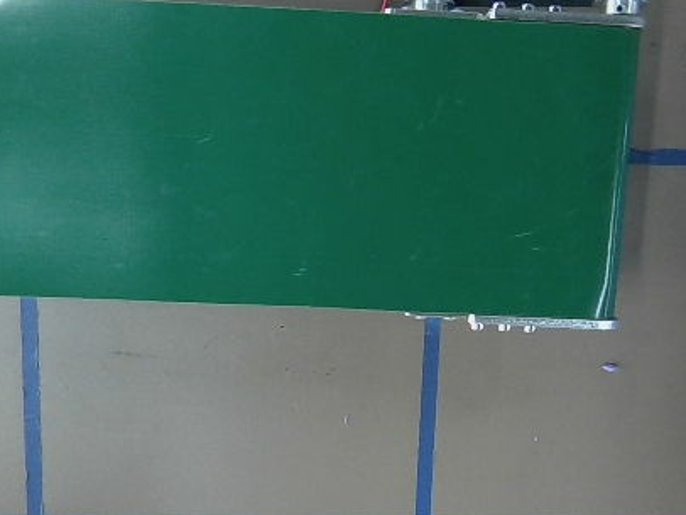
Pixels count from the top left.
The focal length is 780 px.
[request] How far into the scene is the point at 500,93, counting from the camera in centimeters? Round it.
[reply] 40 centimetres
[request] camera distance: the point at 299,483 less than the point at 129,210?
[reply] No
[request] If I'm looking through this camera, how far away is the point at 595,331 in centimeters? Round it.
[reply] 48 centimetres
